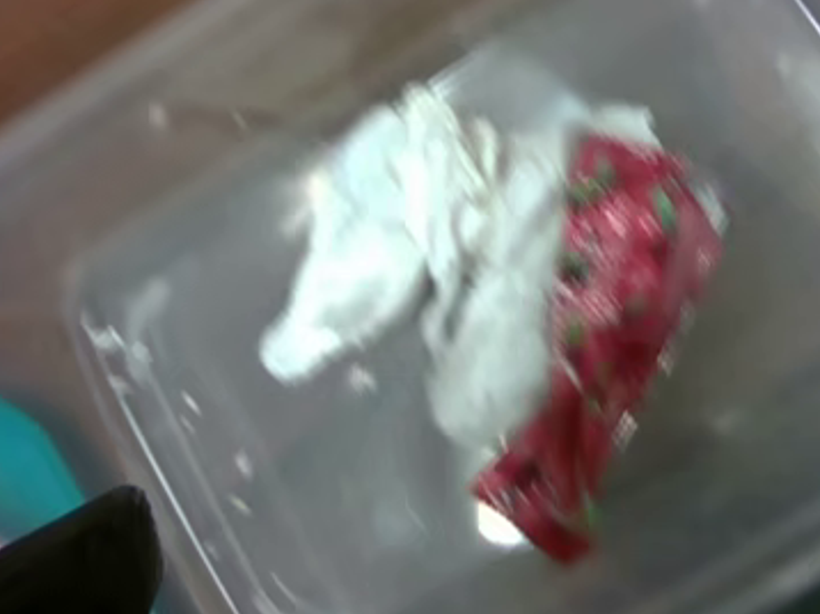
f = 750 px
**Question:** Sliding the red-and-silver wrapper toward the crumpled white tissue? Push it right or left, as the camera sees it?
**Answer:** left

**Question:** Suppose the picture is spun 180°: on which side of the red-and-silver wrapper does the crumpled white tissue land, left or right?
**Answer:** right

